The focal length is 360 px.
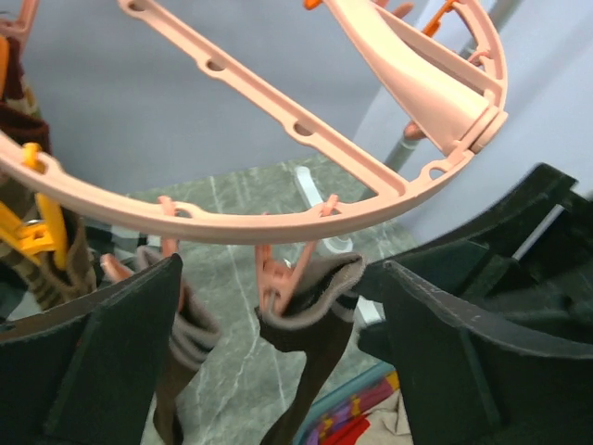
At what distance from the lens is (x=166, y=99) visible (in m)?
0.503

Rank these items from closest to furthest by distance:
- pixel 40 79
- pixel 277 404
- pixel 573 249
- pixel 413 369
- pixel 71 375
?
pixel 71 375, pixel 413 369, pixel 573 249, pixel 40 79, pixel 277 404

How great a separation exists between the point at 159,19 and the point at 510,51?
558mm

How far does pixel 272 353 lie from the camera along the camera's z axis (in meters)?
0.504

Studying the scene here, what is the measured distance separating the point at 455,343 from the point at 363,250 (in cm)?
60.4

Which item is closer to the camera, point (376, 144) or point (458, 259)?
point (458, 259)

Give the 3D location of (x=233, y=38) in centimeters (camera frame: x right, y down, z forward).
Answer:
(-8.4, -25.4, 49.2)

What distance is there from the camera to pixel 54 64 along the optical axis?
394 mm

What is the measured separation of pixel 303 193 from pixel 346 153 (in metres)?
0.537

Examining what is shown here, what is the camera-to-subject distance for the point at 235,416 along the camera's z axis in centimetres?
43.9

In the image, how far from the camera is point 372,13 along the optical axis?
188mm

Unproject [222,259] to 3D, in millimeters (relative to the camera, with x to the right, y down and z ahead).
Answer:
(-114, 54, 571)

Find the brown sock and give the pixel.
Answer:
(311, 334)

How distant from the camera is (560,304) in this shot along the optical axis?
13.7 centimetres

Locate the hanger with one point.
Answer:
[232,227]

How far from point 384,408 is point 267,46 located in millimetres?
526

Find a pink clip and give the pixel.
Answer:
(271,278)

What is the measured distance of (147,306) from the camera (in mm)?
115

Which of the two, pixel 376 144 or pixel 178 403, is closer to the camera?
pixel 178 403

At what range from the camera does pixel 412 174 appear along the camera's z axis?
0.751 metres
